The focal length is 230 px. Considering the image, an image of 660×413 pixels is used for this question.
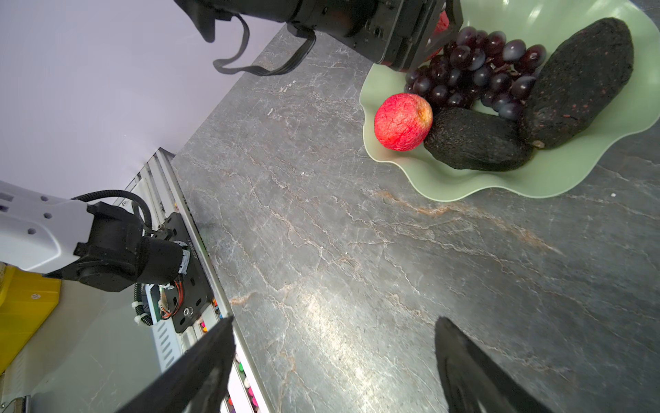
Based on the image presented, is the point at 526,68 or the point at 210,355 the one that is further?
the point at 526,68

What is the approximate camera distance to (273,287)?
301mm

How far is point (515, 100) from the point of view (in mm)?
210

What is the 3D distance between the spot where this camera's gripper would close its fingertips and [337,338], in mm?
176

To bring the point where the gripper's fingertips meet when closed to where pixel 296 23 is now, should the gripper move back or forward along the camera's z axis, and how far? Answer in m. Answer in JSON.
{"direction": "forward", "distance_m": 0.055}

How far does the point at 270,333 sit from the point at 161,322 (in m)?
0.212

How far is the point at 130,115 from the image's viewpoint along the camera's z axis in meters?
0.506

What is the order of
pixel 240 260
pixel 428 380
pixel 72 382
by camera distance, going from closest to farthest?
pixel 428 380 → pixel 240 260 → pixel 72 382

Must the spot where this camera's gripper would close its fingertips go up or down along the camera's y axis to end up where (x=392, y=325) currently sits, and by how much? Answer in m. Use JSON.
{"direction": "down", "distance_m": 0.066}

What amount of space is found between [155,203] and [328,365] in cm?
48.2

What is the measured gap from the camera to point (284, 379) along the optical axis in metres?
0.255

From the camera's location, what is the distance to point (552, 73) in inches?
6.60

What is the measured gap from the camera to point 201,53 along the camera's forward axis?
0.490 metres

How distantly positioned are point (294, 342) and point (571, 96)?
12.68 inches

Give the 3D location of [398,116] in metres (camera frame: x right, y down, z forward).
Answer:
(0.060, -0.071, 0.212)

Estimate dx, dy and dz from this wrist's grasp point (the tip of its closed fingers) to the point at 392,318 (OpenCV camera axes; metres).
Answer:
(0.060, 0.061, 0.137)

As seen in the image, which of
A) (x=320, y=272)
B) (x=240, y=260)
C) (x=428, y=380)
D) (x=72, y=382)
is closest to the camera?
(x=428, y=380)

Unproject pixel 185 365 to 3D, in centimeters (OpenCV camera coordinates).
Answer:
(-4.3, 4.5, 6.7)

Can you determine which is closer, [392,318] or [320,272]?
[392,318]

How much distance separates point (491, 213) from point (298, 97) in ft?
1.107

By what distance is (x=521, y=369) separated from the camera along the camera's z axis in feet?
0.595

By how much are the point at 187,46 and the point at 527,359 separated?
2.223 ft

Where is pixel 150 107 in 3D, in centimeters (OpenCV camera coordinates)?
(-40.7, -19.0, 51.2)

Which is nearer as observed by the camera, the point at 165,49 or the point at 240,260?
the point at 240,260

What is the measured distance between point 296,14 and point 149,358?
46.5 centimetres

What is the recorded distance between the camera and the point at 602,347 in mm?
168

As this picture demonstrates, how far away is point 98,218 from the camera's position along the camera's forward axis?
0.271 m
